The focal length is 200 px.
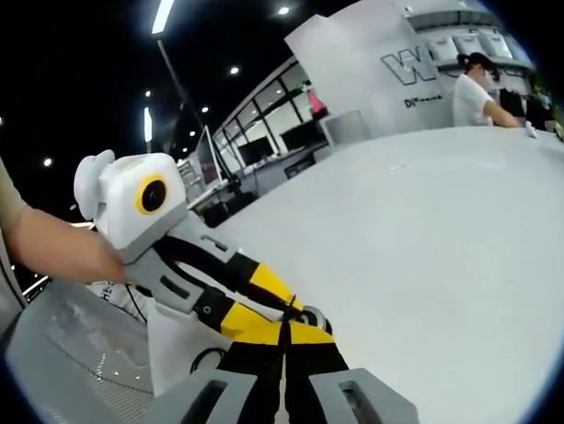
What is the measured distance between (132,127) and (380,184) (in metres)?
3.61

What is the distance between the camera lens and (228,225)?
565 mm

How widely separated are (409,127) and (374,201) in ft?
7.46

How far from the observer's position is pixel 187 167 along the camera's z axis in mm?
4266

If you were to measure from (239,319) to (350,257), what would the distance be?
14.0 centimetres

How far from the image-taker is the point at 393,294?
132 mm

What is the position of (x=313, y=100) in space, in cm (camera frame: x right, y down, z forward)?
(38.9, -140.6, 215.4)

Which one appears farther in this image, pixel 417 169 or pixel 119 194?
pixel 417 169

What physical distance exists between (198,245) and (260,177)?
2.14 m

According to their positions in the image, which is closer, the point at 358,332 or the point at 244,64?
the point at 358,332

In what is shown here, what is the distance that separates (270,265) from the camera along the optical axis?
260 mm

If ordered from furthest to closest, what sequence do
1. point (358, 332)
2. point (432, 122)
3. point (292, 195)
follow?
point (432, 122)
point (292, 195)
point (358, 332)

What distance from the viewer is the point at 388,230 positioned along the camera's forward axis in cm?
21.3

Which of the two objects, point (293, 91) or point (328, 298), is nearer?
point (328, 298)

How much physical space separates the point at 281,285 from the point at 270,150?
270.3 cm

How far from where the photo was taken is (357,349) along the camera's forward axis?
10.3 centimetres

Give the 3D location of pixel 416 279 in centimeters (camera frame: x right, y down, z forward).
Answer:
(11.6, 5.6, 13.1)

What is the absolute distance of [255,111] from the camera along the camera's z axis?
12.103 feet

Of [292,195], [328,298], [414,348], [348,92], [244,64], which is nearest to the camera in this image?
[414,348]

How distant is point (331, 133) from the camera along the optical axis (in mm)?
1669

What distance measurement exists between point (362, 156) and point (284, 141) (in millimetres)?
2821

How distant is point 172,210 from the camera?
0.432ft

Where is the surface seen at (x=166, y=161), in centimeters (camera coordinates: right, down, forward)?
(-8.0, -3.6, 11.6)
